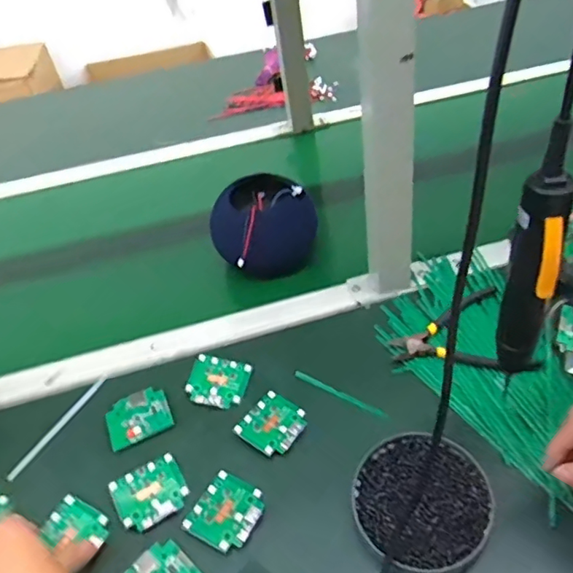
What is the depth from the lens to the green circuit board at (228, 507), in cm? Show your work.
Opposite edges: (244, 481), (206, 544)
Real size across the line of sight ≈ 6.4 cm
Size in the image = √((244 - 206)² + (544 - 481)²) = 74 px
Focal length ≈ 550 px
Depth = focal length × real size / size in the image = 550 × 6.4 / 74 = 47.6 cm
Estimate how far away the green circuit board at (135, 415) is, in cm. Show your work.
Opposite edges: (107, 432), (168, 404)
Real size across the line of sight ≈ 6.8 cm
Size in the image = √((168 - 107)² + (432 - 404)²) = 67 px
Depth = focal length × real size / size in the image = 550 × 6.8 / 67 = 55.8 cm
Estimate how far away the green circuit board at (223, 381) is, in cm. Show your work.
Opposite edges: (189, 376), (246, 389)
Real size across the line of sight ≈ 6.2 cm
Size in the image = √((246 - 189)² + (389 - 376)²) = 58 px
Depth = focal length × real size / size in the image = 550 × 6.2 / 58 = 58.8 cm
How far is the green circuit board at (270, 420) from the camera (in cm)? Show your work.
Opposite edges: (291, 401), (254, 448)
Real size across the line of sight ≈ 5.8 cm
Size in the image = √((291 - 254)² + (448 - 401)²) = 60 px
Depth = focal length × real size / size in the image = 550 × 5.8 / 60 = 53.2 cm
